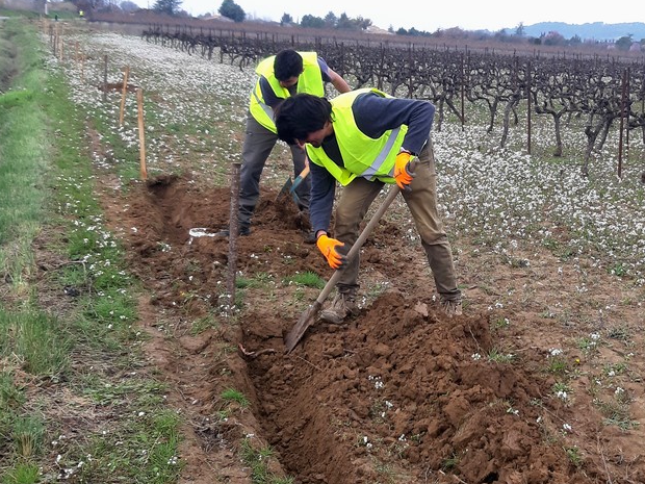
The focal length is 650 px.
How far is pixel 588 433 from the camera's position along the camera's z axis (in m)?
4.29

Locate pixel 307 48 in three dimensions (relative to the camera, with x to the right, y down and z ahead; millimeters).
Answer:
(-1061, -13642, 45460)

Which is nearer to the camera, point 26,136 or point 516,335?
point 516,335

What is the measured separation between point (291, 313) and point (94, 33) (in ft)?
174

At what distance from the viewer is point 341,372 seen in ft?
15.5

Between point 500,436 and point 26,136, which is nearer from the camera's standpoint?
point 500,436

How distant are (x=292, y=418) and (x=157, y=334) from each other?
1440 mm

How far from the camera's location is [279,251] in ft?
23.3

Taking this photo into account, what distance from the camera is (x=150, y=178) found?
9775 millimetres

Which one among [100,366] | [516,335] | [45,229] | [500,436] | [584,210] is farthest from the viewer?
[584,210]

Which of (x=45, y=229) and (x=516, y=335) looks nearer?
(x=516, y=335)

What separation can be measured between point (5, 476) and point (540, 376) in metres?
3.61

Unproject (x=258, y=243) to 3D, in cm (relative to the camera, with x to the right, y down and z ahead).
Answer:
(-70, 1, 721)

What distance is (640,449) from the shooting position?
4.15 meters

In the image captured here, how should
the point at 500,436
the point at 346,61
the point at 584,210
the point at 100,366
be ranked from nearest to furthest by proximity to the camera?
the point at 500,436
the point at 100,366
the point at 584,210
the point at 346,61

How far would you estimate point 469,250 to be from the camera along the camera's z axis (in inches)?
313

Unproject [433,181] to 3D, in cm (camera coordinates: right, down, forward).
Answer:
(89, -49, 521)

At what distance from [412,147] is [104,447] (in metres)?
2.83

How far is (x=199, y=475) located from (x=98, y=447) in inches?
24.4

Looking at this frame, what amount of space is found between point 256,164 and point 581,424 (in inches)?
174

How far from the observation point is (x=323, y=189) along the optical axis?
5320 millimetres

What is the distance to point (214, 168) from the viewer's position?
11204 millimetres

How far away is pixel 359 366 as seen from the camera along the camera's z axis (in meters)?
4.84
